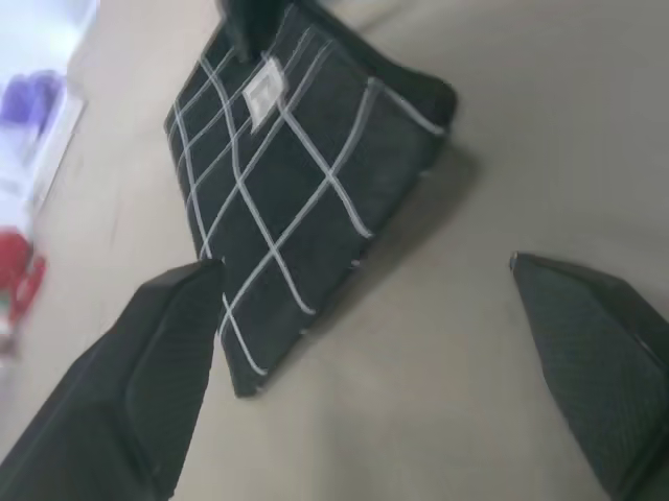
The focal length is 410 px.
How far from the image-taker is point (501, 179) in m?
0.109

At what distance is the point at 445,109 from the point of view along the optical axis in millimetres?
104

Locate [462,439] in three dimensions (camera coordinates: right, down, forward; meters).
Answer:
(0.032, 0.045, 0.098)

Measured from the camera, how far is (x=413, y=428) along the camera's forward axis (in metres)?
0.109

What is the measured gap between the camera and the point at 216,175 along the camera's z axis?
0.198 meters

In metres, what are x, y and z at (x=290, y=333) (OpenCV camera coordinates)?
(-0.014, 0.027, 0.139)

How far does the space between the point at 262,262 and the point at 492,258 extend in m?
0.083

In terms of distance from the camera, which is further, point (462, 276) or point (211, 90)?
point (211, 90)

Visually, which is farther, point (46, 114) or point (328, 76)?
point (46, 114)

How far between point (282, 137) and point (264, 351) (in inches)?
3.26

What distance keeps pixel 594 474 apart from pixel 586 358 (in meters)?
0.021

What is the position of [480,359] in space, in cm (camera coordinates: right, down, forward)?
(3.7, 2.6, 10.1)

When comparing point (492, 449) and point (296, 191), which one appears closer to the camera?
point (492, 449)

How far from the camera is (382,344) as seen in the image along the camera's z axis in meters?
0.124

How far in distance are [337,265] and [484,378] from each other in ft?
0.173

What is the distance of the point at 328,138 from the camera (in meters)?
0.138

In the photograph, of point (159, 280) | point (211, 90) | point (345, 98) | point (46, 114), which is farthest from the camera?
point (46, 114)

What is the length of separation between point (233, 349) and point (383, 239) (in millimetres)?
74

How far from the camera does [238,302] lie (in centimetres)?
16.0

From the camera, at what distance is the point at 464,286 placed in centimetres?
10.9

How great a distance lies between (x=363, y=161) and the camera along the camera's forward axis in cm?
12.3

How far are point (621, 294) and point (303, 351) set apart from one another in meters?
0.102

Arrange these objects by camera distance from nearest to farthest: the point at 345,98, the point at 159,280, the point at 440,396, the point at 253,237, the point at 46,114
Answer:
the point at 159,280, the point at 440,396, the point at 345,98, the point at 253,237, the point at 46,114
